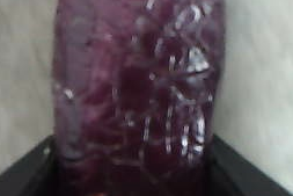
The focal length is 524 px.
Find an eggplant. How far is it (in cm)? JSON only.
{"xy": [139, 66], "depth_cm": 10.3}
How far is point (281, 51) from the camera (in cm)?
15.2
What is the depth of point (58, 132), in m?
0.113
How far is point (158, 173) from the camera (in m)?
0.106
